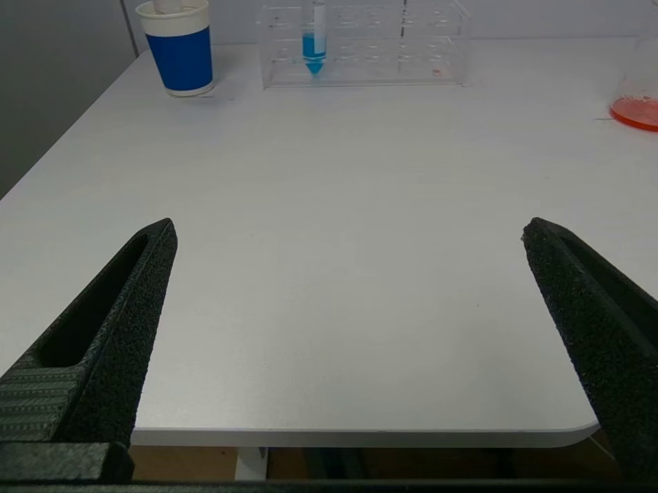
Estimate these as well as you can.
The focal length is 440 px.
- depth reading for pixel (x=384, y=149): 16 inches.
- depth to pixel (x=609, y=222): 13 inches.
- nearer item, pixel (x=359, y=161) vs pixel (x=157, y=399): Pixel (x=157, y=399).
